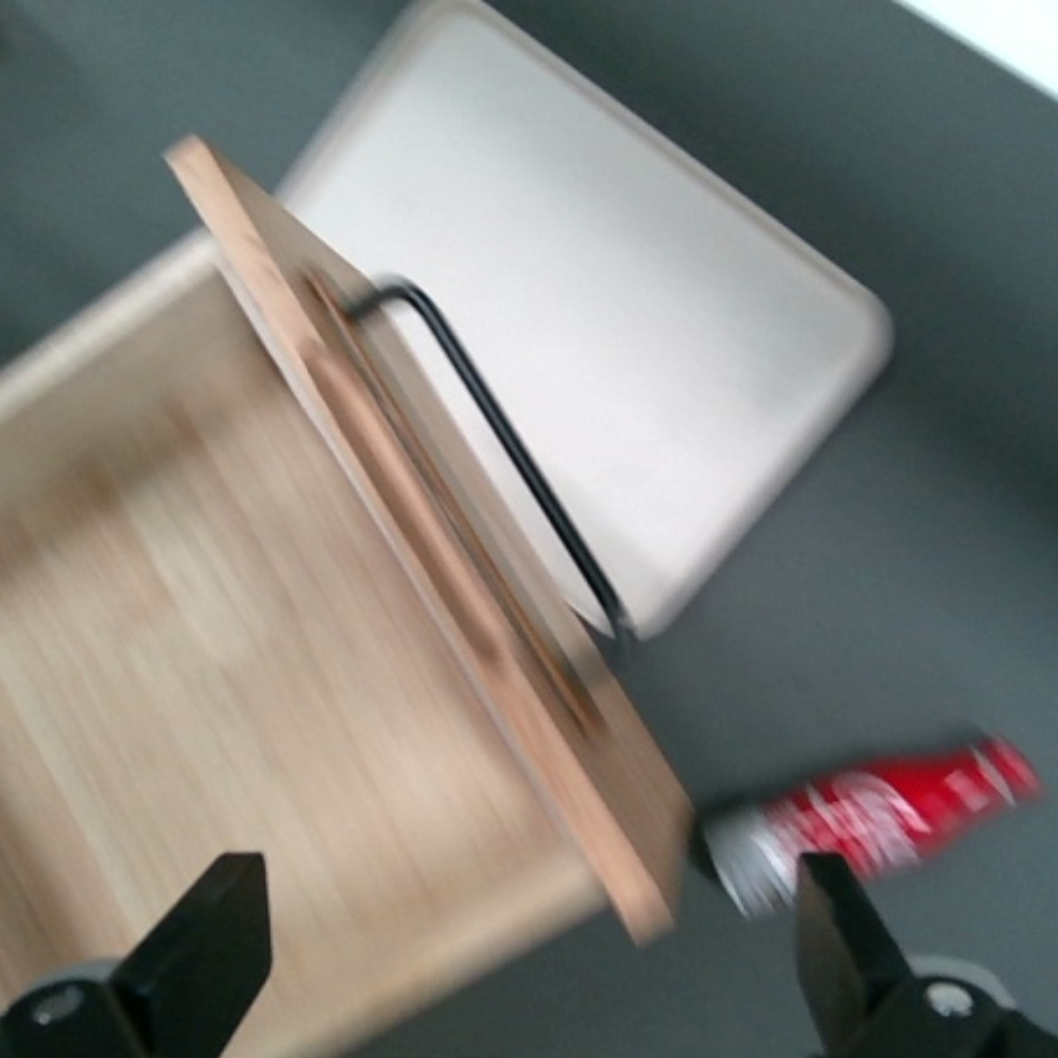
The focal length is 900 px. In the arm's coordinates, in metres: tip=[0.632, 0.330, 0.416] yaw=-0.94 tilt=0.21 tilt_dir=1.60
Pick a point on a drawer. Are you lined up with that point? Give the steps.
Drawer: pixel (175, 697)
Going straight down, the gripper lands at: (685, 632)
Offset right in the picture ~ -0.204 m
Offset up in the picture ~ -0.005 m
Picture right, in the arm's axes = (cos(yaw), sin(yaw)) = (cos(-0.94), sin(-0.94)) = (0.590, -0.808)
Picture up, in the arm's axes = (-sin(yaw), cos(yaw)) = (0.808, 0.590)
Move = offset right * picture right + offset up * picture up = -0.204 * (0.590, -0.808) + (-0.005) * (0.808, 0.590) = (-0.124, 0.162) m
New position = tip + move = (0.632, 0.330) + (-0.124, 0.162) = (0.508, 0.492) m
Length of the move = sqrt((-0.124)**2 + 0.162**2) = 0.204 m
Lined up (within 0.02 m)? 0.204 >= 0.02, so no
